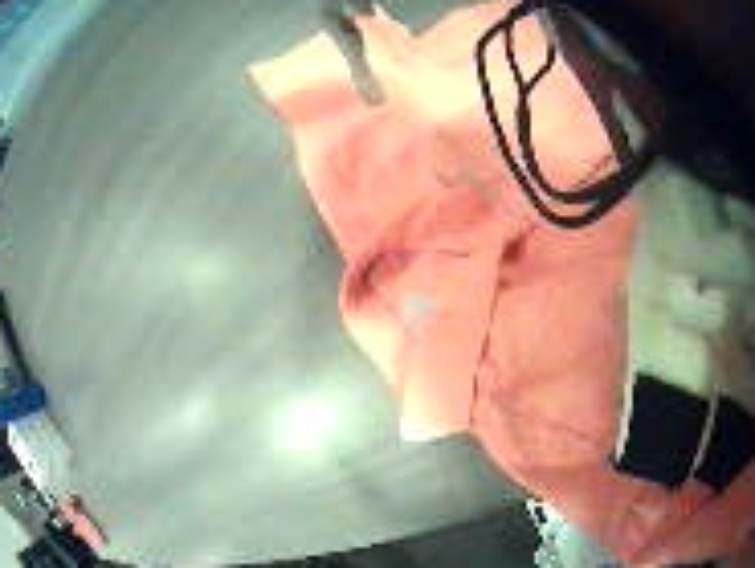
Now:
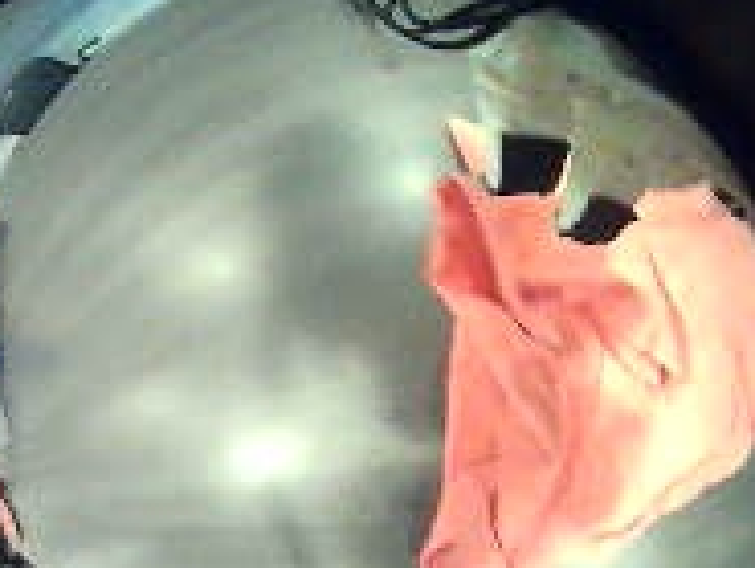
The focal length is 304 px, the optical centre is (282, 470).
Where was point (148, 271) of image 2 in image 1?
[131, 260]
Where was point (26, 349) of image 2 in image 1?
[62, 370]
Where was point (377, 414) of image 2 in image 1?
[303, 265]
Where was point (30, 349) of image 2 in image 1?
[65, 367]
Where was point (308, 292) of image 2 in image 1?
[230, 217]
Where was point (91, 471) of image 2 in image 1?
[141, 432]
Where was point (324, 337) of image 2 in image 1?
[251, 237]
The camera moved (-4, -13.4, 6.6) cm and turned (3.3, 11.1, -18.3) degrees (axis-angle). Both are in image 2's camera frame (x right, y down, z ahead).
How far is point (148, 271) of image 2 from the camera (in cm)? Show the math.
Same point in image 1: (131, 260)
Lens distortion: too large to triangulate
Depth ≈ 26.2 cm
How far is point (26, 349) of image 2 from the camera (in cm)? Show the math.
Same point in image 1: (62, 370)
Lens distortion: too large to triangulate
Depth ≈ 42.5 cm
